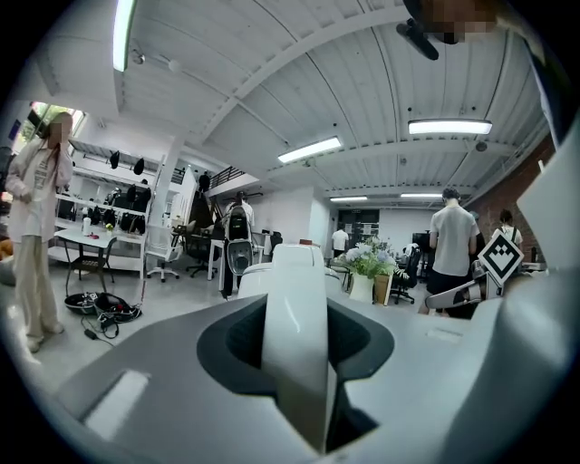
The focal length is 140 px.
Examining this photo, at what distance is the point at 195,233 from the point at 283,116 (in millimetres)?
3154

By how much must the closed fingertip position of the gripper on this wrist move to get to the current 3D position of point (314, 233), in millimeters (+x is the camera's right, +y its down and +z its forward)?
(717, 52, 4236)

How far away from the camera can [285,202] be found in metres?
4.757

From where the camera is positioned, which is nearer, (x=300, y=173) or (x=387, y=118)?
(x=387, y=118)

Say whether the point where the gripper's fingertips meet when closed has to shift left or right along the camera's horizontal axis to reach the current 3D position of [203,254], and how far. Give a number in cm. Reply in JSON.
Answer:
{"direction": "left", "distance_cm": 178.5}

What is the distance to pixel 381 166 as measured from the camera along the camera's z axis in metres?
2.629

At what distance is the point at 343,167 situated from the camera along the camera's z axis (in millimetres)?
3027

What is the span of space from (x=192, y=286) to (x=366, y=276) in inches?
92.27

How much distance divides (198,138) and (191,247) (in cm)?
237.6

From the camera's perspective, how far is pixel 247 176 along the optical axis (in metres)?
4.467

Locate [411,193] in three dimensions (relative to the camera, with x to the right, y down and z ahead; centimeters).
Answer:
(313.1, -95.4, 281.7)

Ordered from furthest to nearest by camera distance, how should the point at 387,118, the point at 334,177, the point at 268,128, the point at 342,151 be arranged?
the point at 334,177
the point at 342,151
the point at 268,128
the point at 387,118

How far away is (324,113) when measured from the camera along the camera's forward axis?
163.6 cm

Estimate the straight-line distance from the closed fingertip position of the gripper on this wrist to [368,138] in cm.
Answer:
279.1

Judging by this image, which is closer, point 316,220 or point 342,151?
point 342,151

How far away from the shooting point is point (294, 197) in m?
4.583

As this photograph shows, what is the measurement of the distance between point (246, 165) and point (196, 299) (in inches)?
124.93

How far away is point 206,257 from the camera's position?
98.65 inches

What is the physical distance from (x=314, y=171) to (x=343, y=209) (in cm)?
242.3

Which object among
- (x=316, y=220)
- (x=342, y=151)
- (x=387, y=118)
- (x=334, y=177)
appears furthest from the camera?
(x=316, y=220)

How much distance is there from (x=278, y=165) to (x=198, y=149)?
76.53 inches

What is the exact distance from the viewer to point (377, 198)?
3.942 meters

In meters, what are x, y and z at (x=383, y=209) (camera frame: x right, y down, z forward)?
(3.443, -0.759, 4.514)

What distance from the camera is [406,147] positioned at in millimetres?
1734

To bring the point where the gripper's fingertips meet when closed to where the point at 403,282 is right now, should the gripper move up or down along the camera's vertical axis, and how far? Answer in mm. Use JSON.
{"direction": "down", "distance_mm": 954}

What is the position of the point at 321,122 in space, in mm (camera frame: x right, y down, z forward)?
(475, -1714, 1826)

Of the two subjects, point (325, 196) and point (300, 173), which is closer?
point (300, 173)
